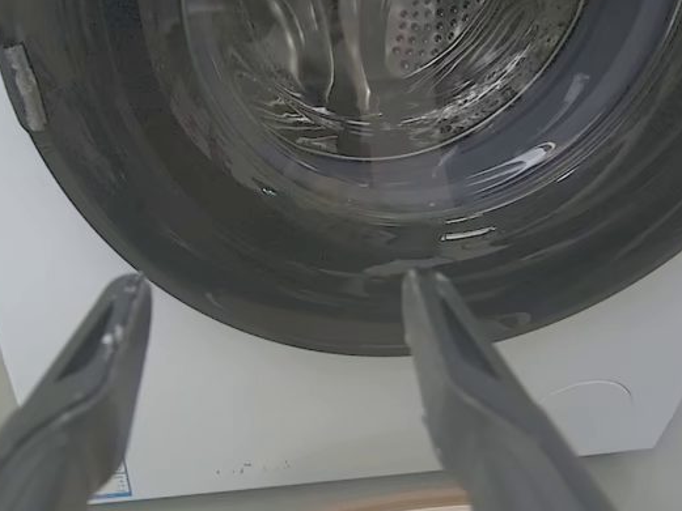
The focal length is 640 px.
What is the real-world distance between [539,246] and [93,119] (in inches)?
12.44

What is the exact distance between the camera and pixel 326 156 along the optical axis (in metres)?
0.475

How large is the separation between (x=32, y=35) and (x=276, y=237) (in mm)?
197

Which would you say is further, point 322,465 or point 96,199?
point 322,465

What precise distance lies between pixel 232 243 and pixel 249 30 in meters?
0.140

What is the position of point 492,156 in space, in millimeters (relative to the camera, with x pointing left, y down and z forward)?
(-111, -74, 482)

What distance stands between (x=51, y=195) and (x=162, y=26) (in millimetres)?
137

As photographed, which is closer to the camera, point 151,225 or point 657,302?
point 151,225

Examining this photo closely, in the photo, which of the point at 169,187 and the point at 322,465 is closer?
the point at 169,187

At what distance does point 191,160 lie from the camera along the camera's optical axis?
0.407 meters

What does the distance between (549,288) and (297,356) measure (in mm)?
203

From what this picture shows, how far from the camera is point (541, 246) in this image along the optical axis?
18.70 inches

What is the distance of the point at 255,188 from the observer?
0.439 m

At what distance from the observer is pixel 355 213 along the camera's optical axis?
465 mm

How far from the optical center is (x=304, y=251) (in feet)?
1.489

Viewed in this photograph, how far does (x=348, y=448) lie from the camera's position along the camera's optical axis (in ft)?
2.012

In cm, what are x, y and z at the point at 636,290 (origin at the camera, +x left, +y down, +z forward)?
(-24.6, 2.9, 55.4)

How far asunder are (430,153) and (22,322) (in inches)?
13.05

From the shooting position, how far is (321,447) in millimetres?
604

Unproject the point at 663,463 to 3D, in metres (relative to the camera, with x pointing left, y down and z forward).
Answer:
(-0.347, 0.225, 0.716)

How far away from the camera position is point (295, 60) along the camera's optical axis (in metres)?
0.437
